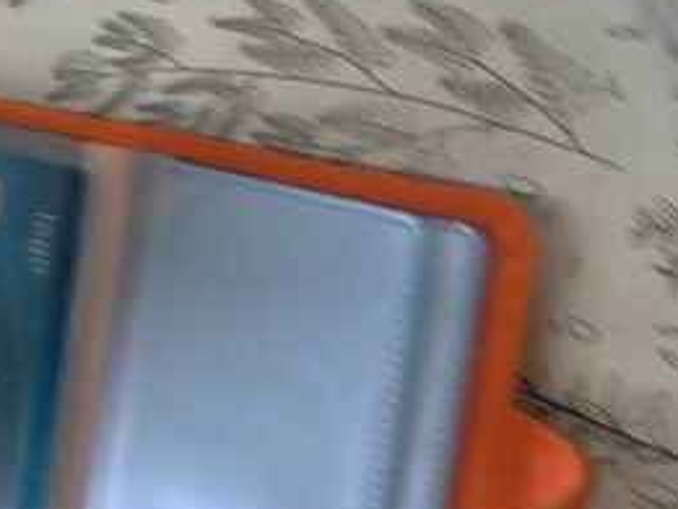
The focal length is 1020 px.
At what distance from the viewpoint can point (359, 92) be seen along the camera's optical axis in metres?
0.171

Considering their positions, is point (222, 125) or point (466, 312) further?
point (222, 125)

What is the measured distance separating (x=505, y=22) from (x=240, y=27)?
49 mm

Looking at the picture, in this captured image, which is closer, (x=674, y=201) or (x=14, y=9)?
(x=674, y=201)

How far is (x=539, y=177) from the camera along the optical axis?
0.519ft

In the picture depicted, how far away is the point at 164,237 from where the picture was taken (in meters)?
0.174

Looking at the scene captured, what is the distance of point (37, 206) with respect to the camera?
0.187m

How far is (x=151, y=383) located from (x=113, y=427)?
0.013 metres

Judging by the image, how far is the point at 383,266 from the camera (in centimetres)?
15.4

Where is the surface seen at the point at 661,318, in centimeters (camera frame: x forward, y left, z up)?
(15.1, -4.7, -0.9)

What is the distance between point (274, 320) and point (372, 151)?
0.033 m

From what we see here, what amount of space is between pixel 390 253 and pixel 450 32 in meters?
0.038

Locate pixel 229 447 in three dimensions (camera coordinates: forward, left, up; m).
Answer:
(0.169, 0.018, -0.032)

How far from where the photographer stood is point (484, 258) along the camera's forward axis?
14.8 cm

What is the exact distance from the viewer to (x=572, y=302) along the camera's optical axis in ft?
0.515

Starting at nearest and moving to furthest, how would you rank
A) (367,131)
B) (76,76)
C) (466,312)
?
1. (466,312)
2. (367,131)
3. (76,76)

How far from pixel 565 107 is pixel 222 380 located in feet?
0.231

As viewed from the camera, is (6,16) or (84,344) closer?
(84,344)

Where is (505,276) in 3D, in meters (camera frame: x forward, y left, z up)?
(0.150, -0.024, -0.003)

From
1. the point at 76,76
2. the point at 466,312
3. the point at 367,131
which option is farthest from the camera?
the point at 76,76

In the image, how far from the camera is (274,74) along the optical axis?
178 millimetres

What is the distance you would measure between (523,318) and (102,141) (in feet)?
0.269

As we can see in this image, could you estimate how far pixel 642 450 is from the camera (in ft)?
0.504
